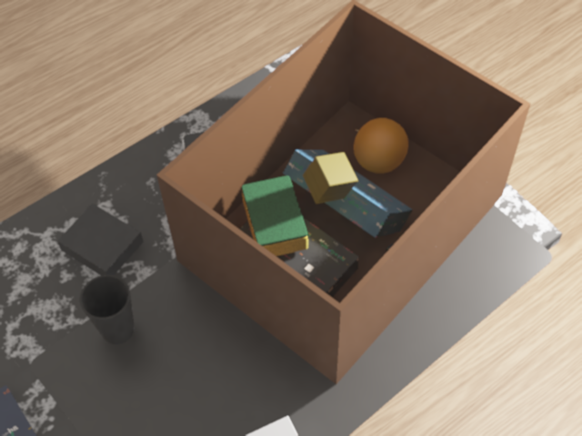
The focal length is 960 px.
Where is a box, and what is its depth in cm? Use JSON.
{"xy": [100, 241], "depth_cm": 138.7}
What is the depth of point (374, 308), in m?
1.221
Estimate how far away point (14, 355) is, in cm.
132.4
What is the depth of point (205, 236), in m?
1.247
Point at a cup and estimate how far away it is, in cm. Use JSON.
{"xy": [106, 303], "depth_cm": 132.2}
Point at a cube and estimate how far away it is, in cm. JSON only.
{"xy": [329, 177], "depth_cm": 129.5}
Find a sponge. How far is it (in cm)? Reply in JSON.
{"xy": [275, 215], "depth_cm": 133.6}
